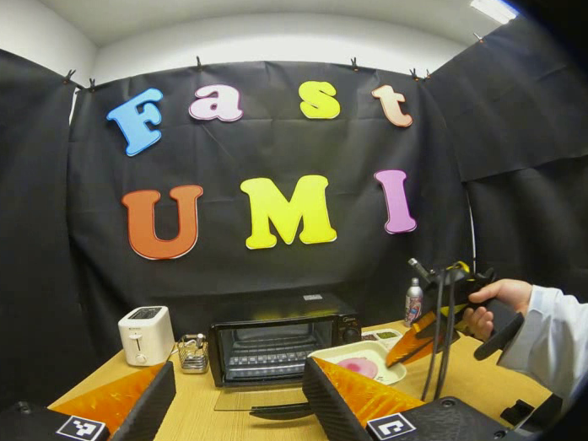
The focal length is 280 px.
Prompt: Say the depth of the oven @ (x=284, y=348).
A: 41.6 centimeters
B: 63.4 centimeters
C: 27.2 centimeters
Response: B

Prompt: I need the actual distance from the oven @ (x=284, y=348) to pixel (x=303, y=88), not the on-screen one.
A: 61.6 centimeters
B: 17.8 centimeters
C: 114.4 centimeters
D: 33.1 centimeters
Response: C

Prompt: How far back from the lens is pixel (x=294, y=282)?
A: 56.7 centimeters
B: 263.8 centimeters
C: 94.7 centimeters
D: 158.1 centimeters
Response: C

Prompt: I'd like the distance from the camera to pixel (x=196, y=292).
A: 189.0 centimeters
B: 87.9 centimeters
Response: B

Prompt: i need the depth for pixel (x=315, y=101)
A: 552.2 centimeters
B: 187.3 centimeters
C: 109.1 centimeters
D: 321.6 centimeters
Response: C

